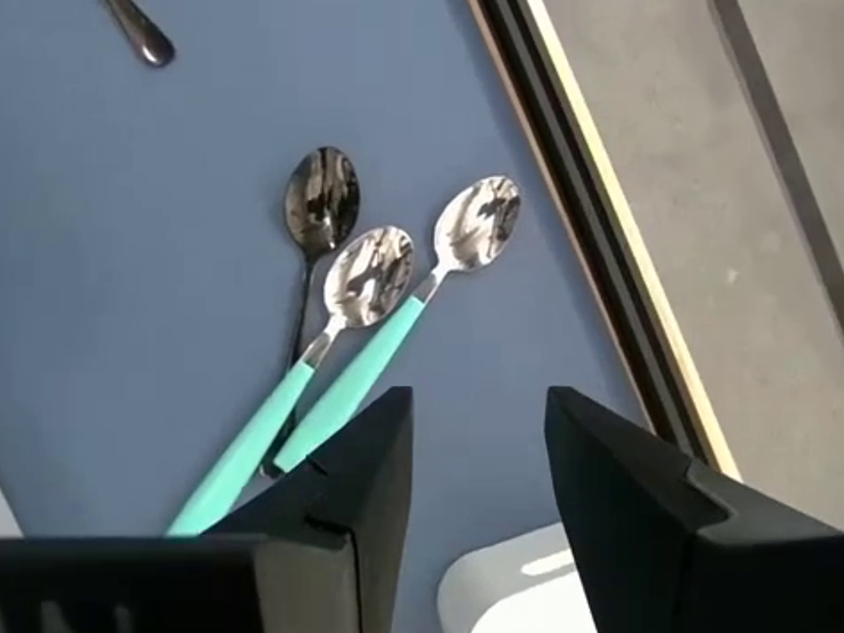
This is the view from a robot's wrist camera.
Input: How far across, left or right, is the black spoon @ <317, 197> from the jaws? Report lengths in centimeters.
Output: 7.3 centimeters left
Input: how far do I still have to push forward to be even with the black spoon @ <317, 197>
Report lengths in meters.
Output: 0.207 meters
